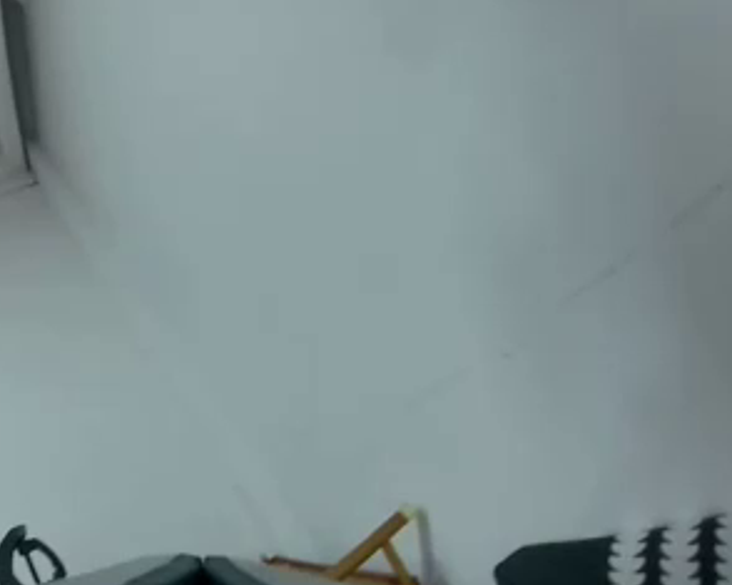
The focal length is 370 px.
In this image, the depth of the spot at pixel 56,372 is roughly 94.5 cm.
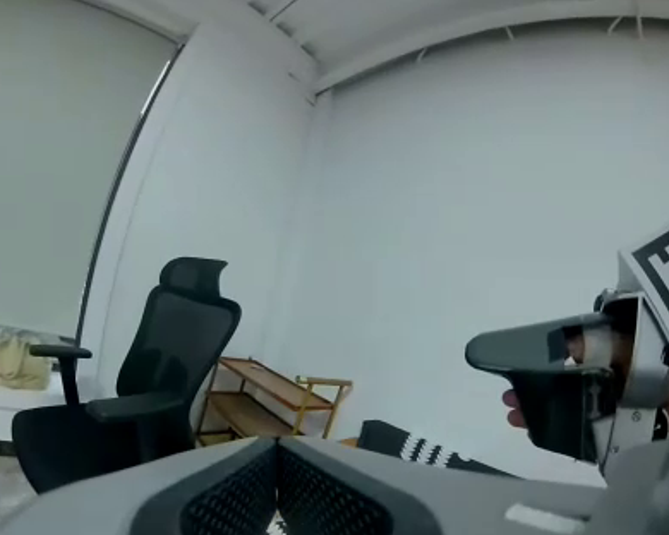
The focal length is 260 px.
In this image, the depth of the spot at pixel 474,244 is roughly 106.3 cm.
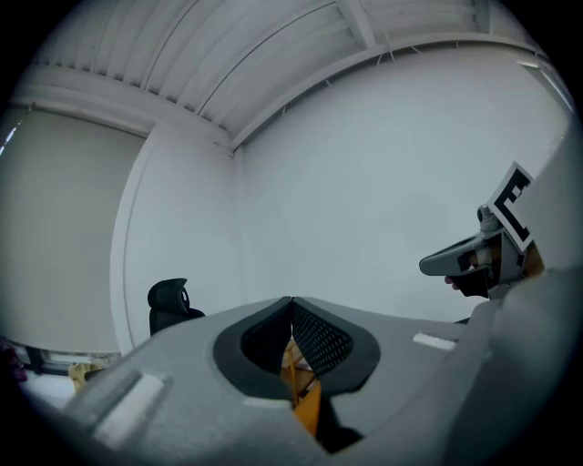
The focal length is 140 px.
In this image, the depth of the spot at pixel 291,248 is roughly 93.3 cm.
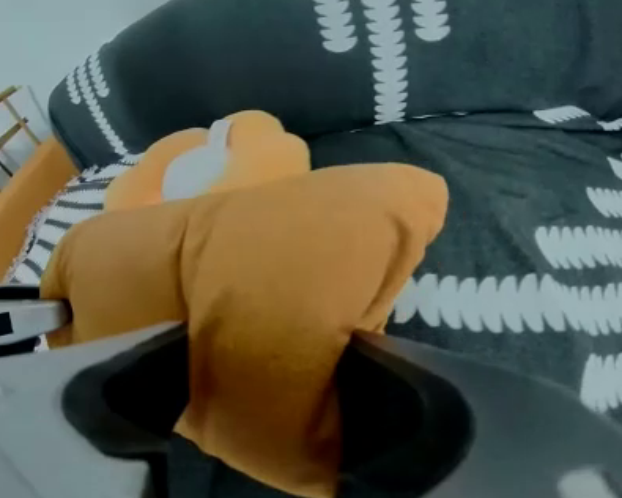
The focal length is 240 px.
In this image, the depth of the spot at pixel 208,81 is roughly 30.7 cm.
